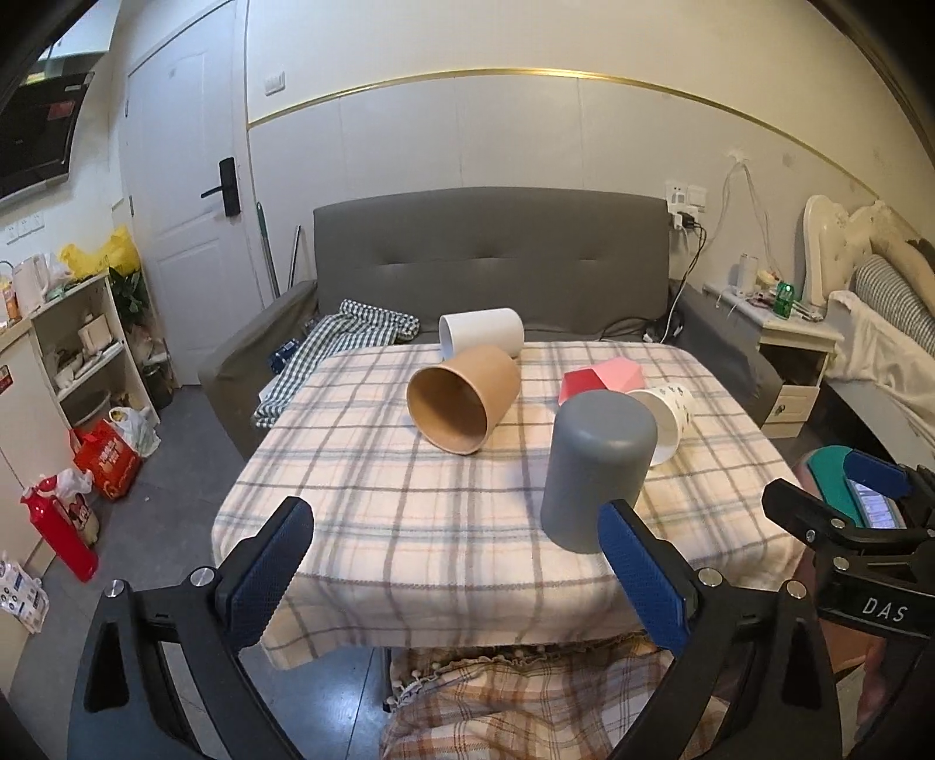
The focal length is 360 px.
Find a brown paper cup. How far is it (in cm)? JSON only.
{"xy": [456, 399], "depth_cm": 39.0}
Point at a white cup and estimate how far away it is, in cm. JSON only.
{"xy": [670, 402], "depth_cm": 27.4}
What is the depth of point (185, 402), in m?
1.517
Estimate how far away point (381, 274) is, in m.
1.070
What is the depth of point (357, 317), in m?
1.091
